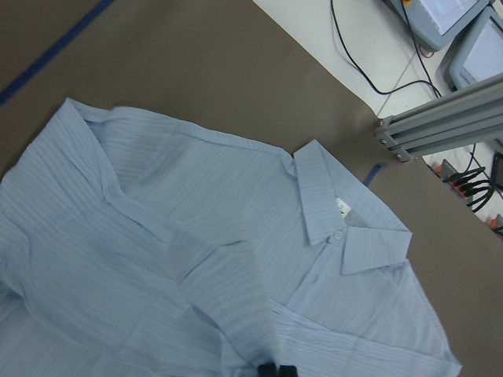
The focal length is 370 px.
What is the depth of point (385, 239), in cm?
50.9
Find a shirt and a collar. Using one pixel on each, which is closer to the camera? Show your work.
Shirt: pixel (185, 192), depth ≈ 41.5 cm
Collar: pixel (380, 245), depth ≈ 50.4 cm
Depths: 41.5 < 50.4
Closer to the camera: shirt
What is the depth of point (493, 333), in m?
0.574
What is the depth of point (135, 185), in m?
0.396
